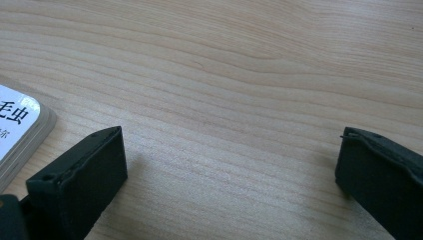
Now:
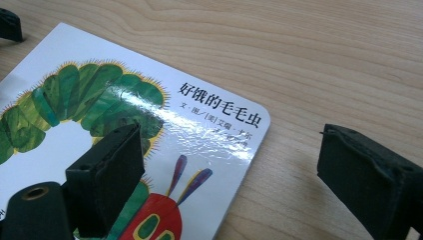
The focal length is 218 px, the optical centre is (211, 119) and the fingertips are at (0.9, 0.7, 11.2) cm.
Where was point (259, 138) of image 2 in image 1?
[18, 136]
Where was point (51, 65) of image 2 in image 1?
out of view
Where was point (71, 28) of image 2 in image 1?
out of view
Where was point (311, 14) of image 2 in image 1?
[136, 5]
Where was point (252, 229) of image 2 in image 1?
out of view
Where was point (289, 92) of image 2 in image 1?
[88, 84]
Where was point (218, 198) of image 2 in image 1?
out of view
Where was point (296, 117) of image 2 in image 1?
[87, 110]
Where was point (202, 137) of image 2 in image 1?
out of view
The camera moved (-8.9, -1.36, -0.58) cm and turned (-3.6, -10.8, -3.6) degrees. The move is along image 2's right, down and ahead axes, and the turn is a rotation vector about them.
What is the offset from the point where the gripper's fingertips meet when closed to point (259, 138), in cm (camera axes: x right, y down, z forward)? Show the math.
In image 1: (18, 136)
Lens distortion: small
Without the rotation = (18, 136) rotated by (3.6, 10.8, 3.6) degrees = (81, 112)
Disparity in x = 81 − 259 = -178 px
Pixels from centre = 81 − 211 = -130 px
Depth = (focal length × move right − pixels from centre × move ahead) ÷ disparity = (218 × (-8.9) − (-130) × (-0.58)) ÷ (-178) = (-1940.2 − 75.4) ÷ (-178) = -2015.6 ÷ (-178) = 11.3 cm
Right of the camera = (x − centre x) × depth ÷ focal length = (259 − 211) × 11.3 ÷ 218 = 2.5 cm
Down from the camera = (y − centre y) × depth ÷ focal length = (138 − 119) × 11.3 ÷ 218 = 1.0 cm
From the fingertips = (right, down, depth) − fingertips = (2.5, 1.0, 11.3) − (0.9, 0.7, 11.2) = (1.6, 0.3, 0.1) cm
Would closing now pinch that exact spot? yes
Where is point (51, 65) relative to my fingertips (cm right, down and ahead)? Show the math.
In image 1: out of view, so can't triangulate
Depth by eye ≈ 15.4 cm
Right of the camera = (x − centre x) × depth ÷ focal length = (51 − 211) × 15.4 ÷ 218 = -11.3 cm
Down from the camera = (y − centre y) × depth ÷ focal length = (65 − 119) × 15.4 ÷ 218 = -3.8 cm
From the fingertips = (right, down, depth) − fingertips = (-11.3, -3.8, 15.4) − (0.9, 0.7, 11.2) = (-12.2, -4.5, 4.2) cm
Would closing now pinch that exact spot? no
